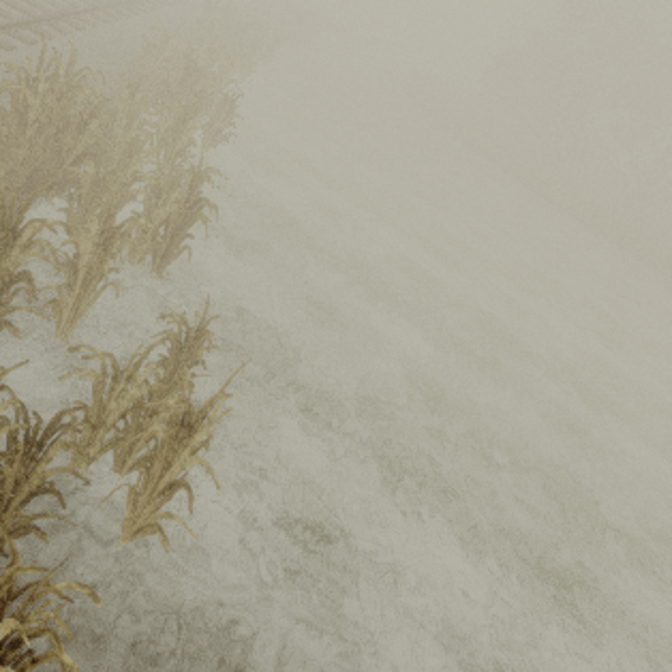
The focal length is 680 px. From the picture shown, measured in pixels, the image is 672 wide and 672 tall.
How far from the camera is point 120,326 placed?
827cm

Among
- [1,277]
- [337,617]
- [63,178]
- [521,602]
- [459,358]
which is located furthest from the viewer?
[459,358]

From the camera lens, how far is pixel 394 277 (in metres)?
15.0

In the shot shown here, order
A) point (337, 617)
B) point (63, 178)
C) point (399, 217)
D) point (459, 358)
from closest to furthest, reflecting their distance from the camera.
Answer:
point (337, 617), point (63, 178), point (459, 358), point (399, 217)

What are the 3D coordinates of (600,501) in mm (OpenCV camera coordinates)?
(4083, 2541, 11233)

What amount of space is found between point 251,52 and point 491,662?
20.3 meters

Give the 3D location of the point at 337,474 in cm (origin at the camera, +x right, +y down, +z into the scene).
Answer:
(-2, 159, 822)

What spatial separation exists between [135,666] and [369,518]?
132 inches

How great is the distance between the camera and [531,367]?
48.3 feet

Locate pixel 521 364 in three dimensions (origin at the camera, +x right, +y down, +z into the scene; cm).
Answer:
(376, 53, 1451)

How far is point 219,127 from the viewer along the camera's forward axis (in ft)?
47.7

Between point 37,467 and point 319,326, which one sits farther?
point 319,326

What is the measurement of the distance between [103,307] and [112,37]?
10871mm

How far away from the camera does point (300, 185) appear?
1706cm

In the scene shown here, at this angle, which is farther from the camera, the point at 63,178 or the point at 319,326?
the point at 319,326

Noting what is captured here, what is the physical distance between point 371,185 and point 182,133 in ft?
33.1

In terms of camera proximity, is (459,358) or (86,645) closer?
(86,645)

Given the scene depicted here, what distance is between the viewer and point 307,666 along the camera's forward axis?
5.89 meters

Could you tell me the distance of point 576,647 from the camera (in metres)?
8.00

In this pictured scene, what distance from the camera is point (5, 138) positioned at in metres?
8.87

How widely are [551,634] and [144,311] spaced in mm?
6100

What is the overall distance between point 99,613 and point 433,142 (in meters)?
30.5
